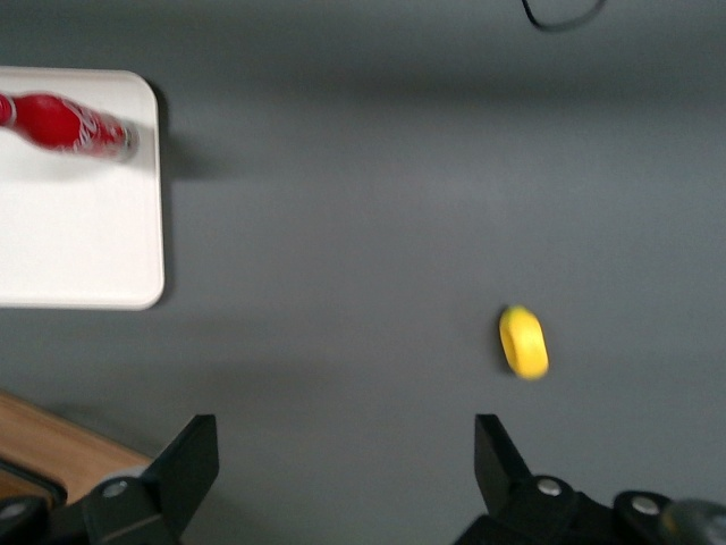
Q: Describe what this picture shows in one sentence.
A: A gripper's two black fingers reach over a grey surface that holds a small yellow object and a white tray with a red bottle on it, with a piece of brown wood-look material at the lower left.
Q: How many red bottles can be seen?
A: Just one
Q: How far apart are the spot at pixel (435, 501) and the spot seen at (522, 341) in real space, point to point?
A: Roughly 25.9 cm
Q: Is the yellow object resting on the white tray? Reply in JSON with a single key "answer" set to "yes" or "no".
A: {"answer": "no"}
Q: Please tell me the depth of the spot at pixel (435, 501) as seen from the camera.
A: Roughly 58.5 cm
